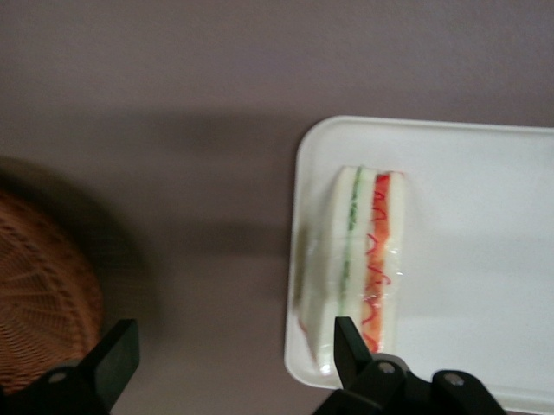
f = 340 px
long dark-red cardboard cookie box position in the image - not visible
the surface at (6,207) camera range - 0.254 m
